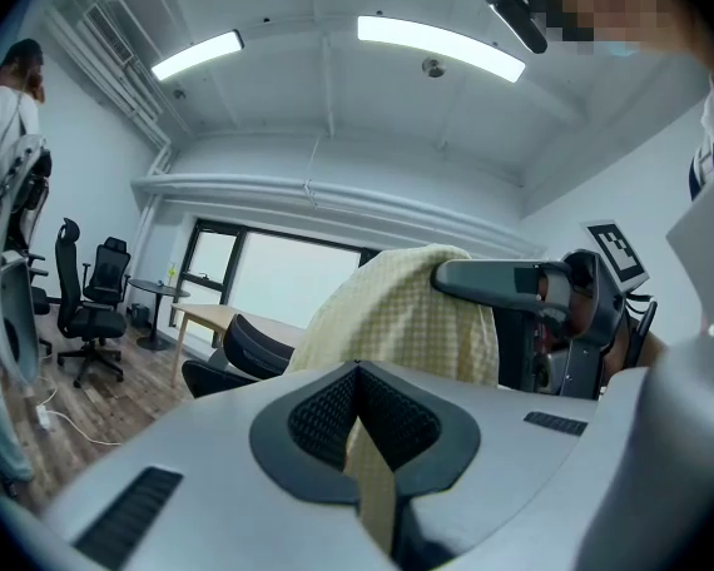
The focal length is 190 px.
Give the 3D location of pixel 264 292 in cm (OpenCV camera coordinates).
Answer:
(-124.8, 10.5, 242.3)

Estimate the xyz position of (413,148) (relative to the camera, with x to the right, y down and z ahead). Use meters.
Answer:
(0.798, -1.888, 2.185)

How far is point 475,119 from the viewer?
1.622 meters

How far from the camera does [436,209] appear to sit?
1.580 metres

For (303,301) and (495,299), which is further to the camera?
(303,301)

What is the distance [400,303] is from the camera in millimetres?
150

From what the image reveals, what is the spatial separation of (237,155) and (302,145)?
1017 mm

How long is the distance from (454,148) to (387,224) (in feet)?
5.321

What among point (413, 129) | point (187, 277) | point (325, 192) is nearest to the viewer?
point (325, 192)

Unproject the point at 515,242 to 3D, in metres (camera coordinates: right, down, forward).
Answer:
(1.750, -0.449, 1.702)

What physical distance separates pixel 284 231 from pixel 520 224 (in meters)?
3.277

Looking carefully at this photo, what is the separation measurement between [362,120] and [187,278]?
3523mm

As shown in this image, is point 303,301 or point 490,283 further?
point 303,301

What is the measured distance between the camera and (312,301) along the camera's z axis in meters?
2.408

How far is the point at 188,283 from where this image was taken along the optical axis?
2428 mm

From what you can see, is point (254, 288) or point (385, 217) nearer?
point (385, 217)

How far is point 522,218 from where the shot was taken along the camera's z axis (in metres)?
2.104

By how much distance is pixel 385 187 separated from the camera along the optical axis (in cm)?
211.3

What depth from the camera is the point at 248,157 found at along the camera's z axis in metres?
2.137

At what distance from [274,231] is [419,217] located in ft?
6.277

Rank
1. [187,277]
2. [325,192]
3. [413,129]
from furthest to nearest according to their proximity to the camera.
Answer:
[187,277] > [413,129] > [325,192]

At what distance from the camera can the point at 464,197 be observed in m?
2.126

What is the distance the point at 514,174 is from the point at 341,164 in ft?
8.807
